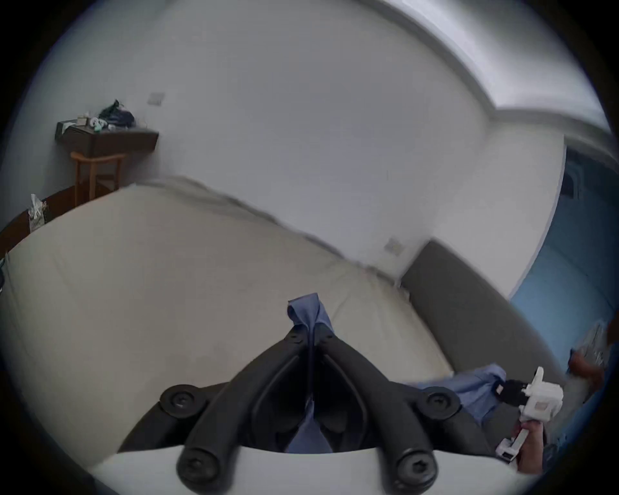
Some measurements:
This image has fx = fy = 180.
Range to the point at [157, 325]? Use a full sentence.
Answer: The camera sees the point at [157, 325] at a depth of 305 mm.
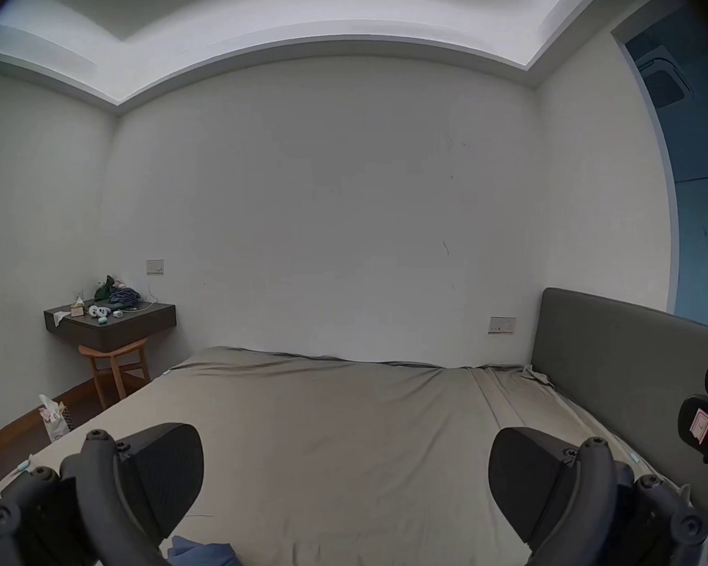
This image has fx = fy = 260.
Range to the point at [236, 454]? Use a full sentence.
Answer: The camera sees the point at [236, 454] at a depth of 567 mm.
